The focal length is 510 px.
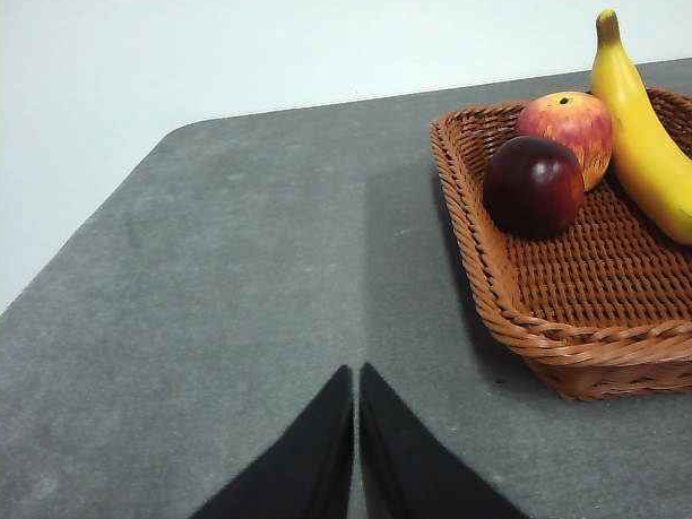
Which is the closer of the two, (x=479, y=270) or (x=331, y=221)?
(x=479, y=270)

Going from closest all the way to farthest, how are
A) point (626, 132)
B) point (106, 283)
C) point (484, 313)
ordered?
1. point (484, 313)
2. point (626, 132)
3. point (106, 283)

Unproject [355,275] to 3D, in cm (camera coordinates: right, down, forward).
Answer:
(0.7, 1.1, 36.5)

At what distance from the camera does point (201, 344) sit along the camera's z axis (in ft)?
1.07

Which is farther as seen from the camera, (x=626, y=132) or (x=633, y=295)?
(x=626, y=132)

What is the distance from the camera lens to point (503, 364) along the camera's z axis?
275 millimetres

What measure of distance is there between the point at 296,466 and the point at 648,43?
771 mm

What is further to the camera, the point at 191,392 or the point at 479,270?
the point at 191,392

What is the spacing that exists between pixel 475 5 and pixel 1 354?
2.023 ft

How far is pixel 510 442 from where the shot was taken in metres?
0.24

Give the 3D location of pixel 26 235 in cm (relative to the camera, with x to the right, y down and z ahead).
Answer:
(-49.2, -3.7, 80.6)

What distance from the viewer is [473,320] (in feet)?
1.01

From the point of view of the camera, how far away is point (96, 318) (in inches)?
14.50

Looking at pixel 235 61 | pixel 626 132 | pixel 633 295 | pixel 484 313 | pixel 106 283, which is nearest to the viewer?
pixel 484 313

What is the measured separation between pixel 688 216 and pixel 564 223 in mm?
67

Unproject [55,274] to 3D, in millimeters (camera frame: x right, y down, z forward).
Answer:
(-238, 12, 429)

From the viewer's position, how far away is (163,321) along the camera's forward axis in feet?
1.16

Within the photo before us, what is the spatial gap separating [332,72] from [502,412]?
54.9 centimetres

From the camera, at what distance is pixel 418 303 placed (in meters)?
0.33

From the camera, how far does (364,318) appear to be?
12.77 inches

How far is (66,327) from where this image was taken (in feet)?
1.20

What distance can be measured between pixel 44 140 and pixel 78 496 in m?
0.63

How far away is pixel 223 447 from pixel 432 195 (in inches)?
10.90
